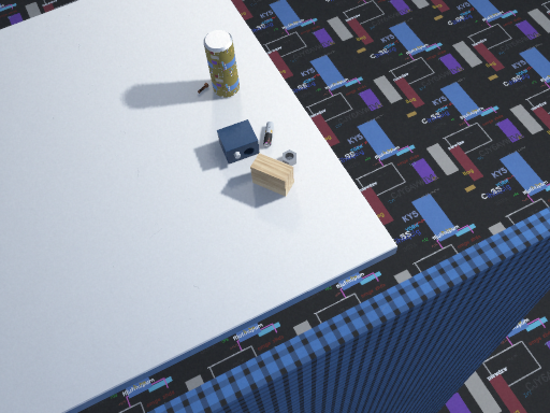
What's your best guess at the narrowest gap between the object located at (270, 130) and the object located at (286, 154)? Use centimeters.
Roughly 3.1 centimetres.
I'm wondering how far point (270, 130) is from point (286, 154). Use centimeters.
Roughly 6.0 centimetres.
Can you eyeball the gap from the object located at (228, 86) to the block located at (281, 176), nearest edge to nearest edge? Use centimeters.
Roughly 17.8 centimetres.
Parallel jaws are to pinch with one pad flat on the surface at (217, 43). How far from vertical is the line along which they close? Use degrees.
Roughly 2°.
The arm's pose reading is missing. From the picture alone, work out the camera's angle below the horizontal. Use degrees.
Roughly 60°.
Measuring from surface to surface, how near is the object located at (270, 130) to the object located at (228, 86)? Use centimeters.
Roughly 9.8 centimetres.
